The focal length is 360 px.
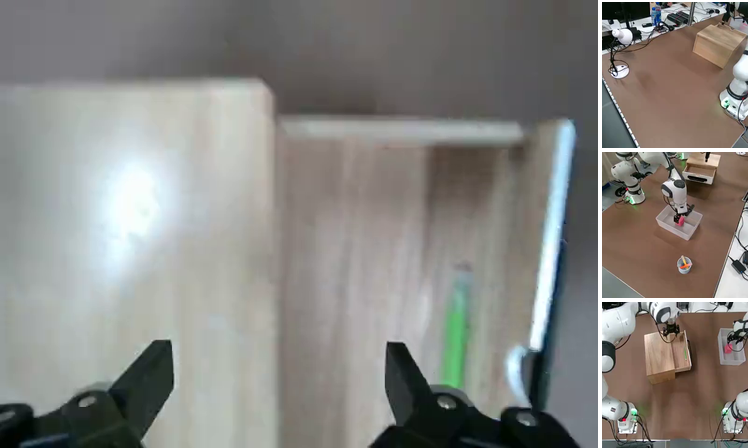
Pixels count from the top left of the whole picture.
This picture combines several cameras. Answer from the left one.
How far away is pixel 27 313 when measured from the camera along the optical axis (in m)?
0.20

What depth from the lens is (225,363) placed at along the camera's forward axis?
0.672ft

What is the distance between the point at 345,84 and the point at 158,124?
24.8 centimetres

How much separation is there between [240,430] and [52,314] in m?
0.13

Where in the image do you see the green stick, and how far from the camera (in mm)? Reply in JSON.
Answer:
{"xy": [455, 326], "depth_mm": 323}

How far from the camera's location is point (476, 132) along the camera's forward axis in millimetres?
257

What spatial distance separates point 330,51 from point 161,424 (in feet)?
1.18

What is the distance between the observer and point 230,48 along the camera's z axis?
0.38 metres

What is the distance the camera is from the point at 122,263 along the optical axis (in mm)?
199

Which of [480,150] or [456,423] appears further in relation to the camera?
[480,150]

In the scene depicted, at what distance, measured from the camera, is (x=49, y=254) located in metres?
0.20

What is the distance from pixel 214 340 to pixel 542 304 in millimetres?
229

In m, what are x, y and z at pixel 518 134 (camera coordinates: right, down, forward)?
(0.161, -0.070, 0.267)

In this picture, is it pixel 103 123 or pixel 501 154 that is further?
pixel 501 154

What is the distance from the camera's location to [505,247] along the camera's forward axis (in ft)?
0.97

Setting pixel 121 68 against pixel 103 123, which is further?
pixel 121 68

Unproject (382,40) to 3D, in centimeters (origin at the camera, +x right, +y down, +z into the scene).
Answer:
(8.5, -19.6, 37.3)

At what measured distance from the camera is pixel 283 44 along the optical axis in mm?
377
